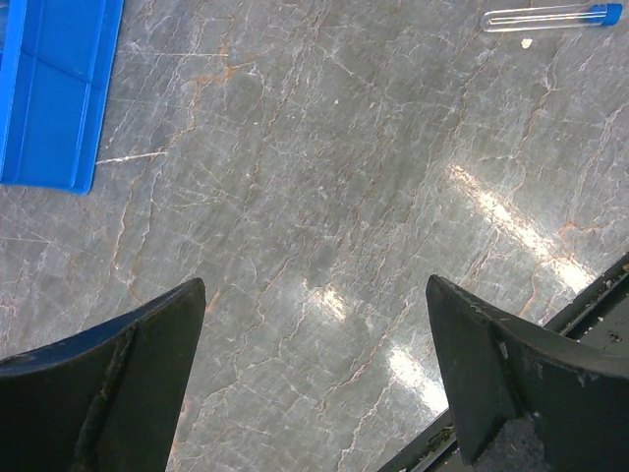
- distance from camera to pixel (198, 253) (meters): 0.303
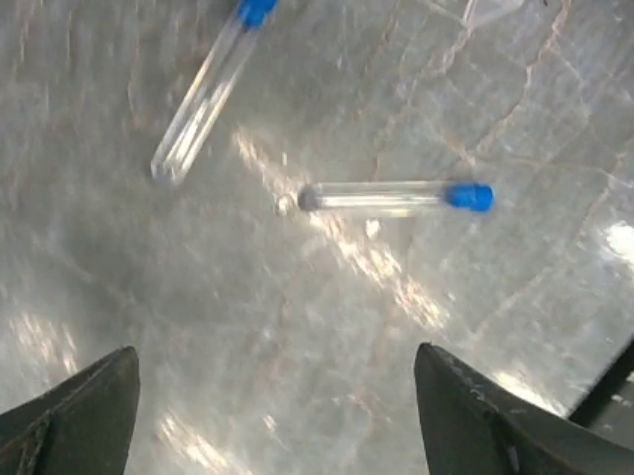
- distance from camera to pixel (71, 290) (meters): 0.229
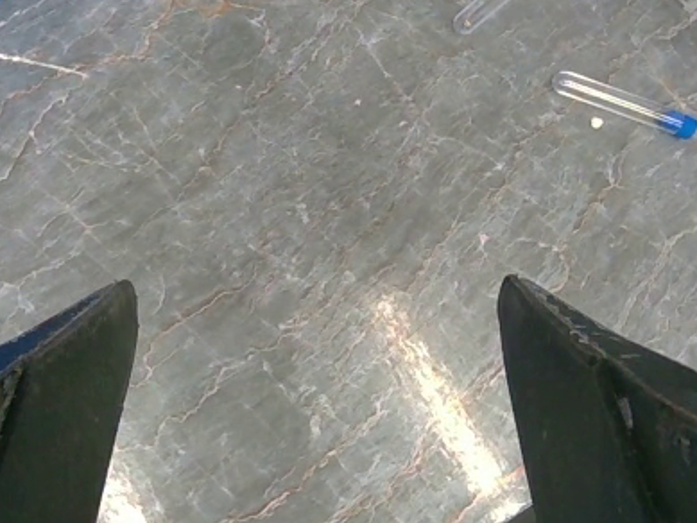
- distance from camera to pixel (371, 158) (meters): 0.363
